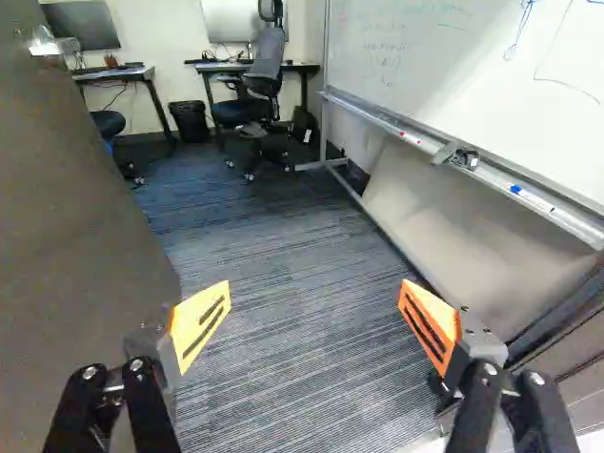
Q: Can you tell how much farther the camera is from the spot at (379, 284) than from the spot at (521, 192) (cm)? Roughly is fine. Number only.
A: 58
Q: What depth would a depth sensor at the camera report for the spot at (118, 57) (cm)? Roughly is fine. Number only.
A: 233
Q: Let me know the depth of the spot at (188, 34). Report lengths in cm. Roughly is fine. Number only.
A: 237
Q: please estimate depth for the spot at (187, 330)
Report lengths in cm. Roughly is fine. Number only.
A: 13
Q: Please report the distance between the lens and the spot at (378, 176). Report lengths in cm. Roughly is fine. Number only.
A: 155
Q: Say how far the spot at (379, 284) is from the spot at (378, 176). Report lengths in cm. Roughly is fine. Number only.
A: 74
